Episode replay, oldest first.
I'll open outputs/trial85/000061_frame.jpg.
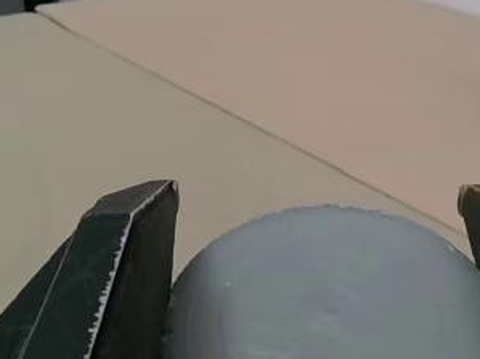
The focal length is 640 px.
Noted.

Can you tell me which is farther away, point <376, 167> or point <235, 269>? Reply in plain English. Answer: Farther: point <376, 167>
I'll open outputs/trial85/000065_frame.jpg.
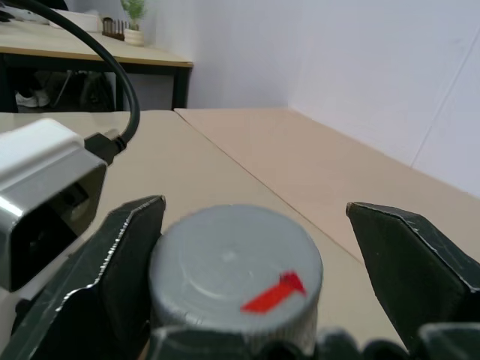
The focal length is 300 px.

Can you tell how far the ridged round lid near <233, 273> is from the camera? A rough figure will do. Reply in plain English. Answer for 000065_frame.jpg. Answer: About 7 centimetres from the camera.
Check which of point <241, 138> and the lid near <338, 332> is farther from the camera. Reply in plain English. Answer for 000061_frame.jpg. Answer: Point <241, 138> is farther.
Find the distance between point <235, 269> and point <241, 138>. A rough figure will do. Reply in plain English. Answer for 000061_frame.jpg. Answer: About 36 centimetres.
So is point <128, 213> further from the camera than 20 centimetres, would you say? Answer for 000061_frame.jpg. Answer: no
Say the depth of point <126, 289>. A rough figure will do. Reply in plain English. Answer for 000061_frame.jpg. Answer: The camera is 7 centimetres from point <126, 289>.
